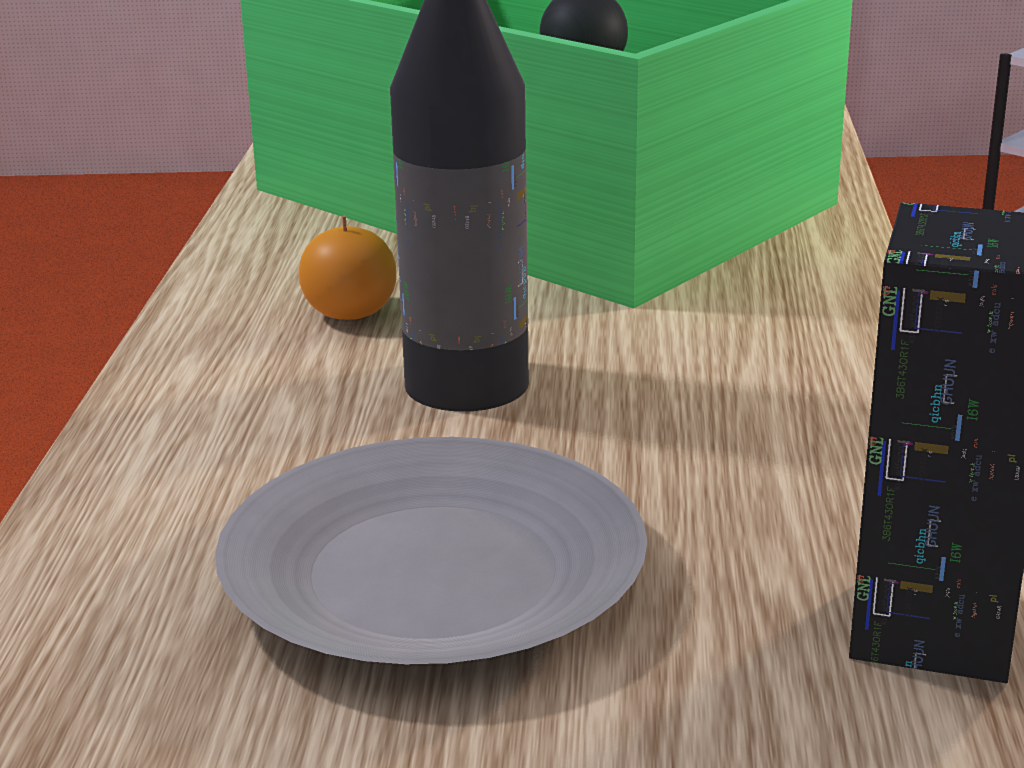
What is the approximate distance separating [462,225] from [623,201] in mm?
189

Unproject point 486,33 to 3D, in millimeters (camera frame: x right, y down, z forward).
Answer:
(-14, -191, 909)

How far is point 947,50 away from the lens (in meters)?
3.963

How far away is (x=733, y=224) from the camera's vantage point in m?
1.185

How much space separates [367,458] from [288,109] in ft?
1.543

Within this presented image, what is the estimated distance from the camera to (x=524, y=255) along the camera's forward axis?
0.972 metres

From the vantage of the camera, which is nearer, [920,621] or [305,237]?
[920,621]

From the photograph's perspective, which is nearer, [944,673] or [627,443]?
[944,673]

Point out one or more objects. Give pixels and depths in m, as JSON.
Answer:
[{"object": "plate", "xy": [431, 550], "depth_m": 0.841}]

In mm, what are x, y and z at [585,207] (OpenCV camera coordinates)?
(49, -118, 1116)

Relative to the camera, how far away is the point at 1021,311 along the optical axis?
0.665 meters

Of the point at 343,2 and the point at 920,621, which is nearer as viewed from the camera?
the point at 920,621

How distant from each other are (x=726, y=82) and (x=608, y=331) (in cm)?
19.3

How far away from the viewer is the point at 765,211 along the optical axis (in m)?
1.214

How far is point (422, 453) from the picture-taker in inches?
35.55

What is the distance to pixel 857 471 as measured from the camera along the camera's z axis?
91.4cm

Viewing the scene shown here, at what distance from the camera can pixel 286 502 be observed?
0.861 meters

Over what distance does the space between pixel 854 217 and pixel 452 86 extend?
466 millimetres
